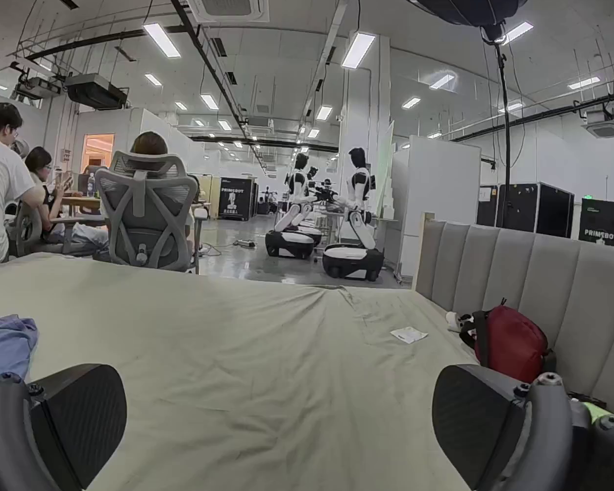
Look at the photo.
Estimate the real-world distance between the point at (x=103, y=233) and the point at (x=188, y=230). 2.8 feet.
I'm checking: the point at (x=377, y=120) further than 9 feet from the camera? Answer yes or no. Yes.
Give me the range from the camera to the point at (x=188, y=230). 4.6 feet.
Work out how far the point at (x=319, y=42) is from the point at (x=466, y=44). 11.6 feet.
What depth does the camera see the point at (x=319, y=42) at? 18.3 feet.
